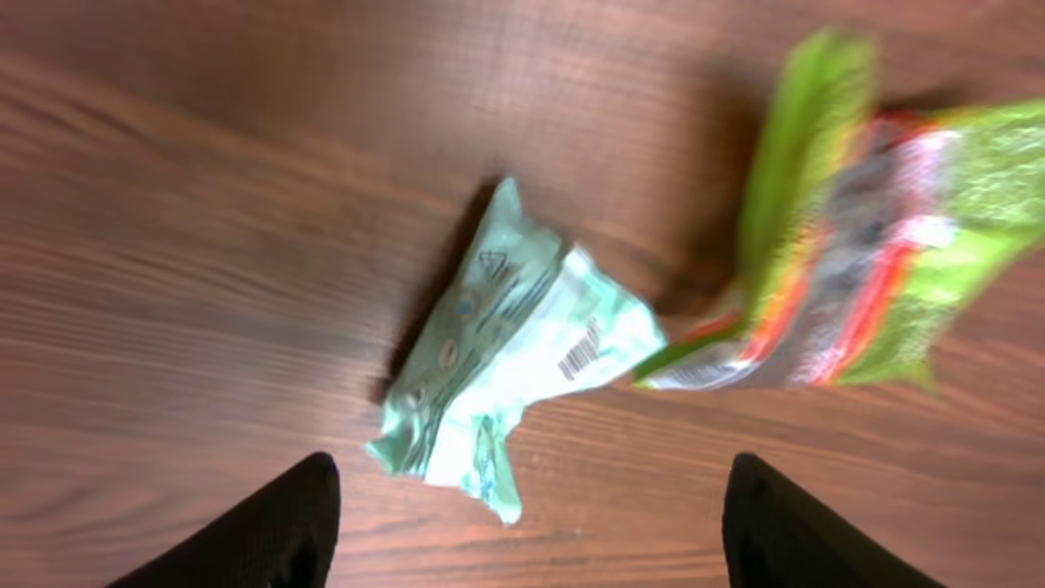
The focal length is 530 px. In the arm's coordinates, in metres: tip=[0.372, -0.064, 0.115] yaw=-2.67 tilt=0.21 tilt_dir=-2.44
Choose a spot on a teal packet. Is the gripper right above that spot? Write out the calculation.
Teal packet: pixel (508, 353)
Spot straight below the gripper: (464, 271)
Offset right in the image: about 0.011 m
Offset up in the image: about -0.020 m
Image right, in the arm's axes = (cos(yaw), sin(yaw)) = (cos(-2.67), sin(-2.67)) = (-0.891, -0.454)
Image up, in the arm's axes = (-sin(yaw), cos(yaw)) = (0.454, -0.891)
Move = offset right * image right + offset up * image up = 0.011 * (-0.891, -0.454) + (-0.020) * (0.454, -0.891) = (-0.019, 0.013) m
New position = tip + move = (0.372, -0.064) + (-0.019, 0.013) = (0.353, -0.051) m
Distance to move = sqrt((-0.019)^2 + 0.013^2) = 0.023 m
Lined up (within 0.02 m)? 0.023 >= 0.02, so no
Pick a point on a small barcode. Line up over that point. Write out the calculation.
Small barcode: pixel (575, 350)
Spot straight below the gripper: (464, 271)
Offset right in the image: about 0.036 m
Offset up in the image: about -0.024 m
Image right, in the arm's axes = (cos(yaw), sin(yaw)) = (cos(-2.67), sin(-2.67)) = (-0.891, -0.454)
Image up, in the arm's axes = (-sin(yaw), cos(yaw)) = (0.454, -0.891)
Move = offset right * image right + offset up * image up = 0.036 * (-0.891, -0.454) + (-0.024) * (0.454, -0.891) = (-0.043, 0.005) m
New position = tip + move = (0.372, -0.064) + (-0.043, 0.005) = (0.329, -0.059) m
Distance to move = sqrt((-0.043)^2 + 0.005^2) = 0.043 m
Lined up already (within 0.02 m)? 0.043 >= 0.02, so no
